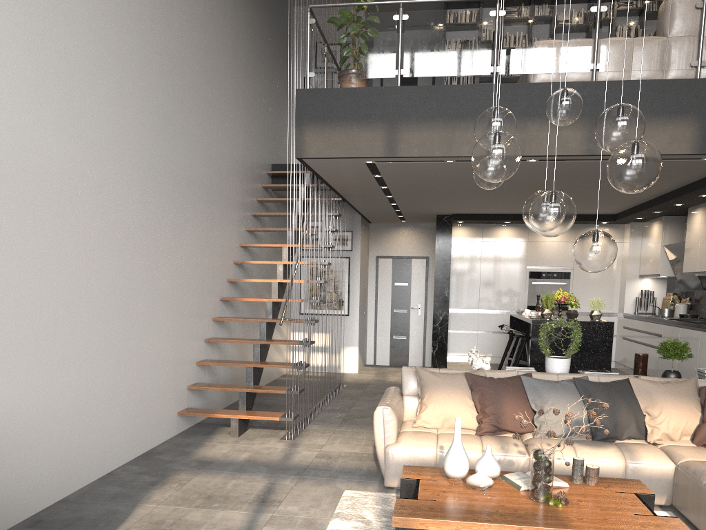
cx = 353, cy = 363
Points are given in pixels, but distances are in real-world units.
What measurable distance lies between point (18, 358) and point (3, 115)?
142cm

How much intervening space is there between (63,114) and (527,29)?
3806mm

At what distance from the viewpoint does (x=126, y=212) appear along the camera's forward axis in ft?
16.0

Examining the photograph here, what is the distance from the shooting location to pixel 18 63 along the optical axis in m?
3.60

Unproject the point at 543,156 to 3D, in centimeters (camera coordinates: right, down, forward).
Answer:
(166, -180, 527)

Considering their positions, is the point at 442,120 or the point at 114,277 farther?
the point at 442,120

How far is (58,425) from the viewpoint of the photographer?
411 centimetres

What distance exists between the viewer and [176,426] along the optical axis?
597 cm

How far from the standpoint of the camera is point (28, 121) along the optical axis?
3.70 m

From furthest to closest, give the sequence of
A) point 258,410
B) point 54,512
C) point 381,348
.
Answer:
1. point 381,348
2. point 258,410
3. point 54,512

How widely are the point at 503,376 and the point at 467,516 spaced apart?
221 centimetres

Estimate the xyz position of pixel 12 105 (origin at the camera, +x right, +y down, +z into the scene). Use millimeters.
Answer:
(-2008, -1522, 3562)

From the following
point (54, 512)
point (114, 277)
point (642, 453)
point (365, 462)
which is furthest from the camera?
point (365, 462)

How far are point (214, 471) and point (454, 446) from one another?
86.2 inches

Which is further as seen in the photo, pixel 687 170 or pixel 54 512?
pixel 687 170

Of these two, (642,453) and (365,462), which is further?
(365,462)

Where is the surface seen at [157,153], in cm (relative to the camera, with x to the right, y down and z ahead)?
(-174, -187, 537)

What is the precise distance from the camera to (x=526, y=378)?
485 cm

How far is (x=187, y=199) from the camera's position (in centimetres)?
604

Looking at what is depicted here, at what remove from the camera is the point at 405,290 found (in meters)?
11.3

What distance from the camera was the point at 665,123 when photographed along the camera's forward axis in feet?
16.5

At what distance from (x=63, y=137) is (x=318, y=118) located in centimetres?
226

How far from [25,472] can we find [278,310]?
3.83m
